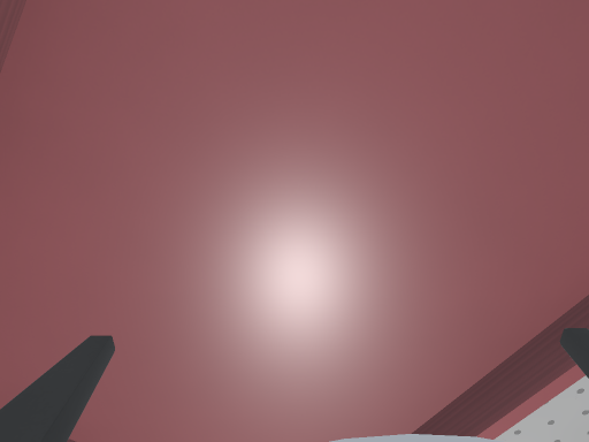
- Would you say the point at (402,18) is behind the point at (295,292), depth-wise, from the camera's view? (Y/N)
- N
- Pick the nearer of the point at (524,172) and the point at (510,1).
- The point at (510,1)
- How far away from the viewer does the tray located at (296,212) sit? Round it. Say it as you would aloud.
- Thirteen centimetres
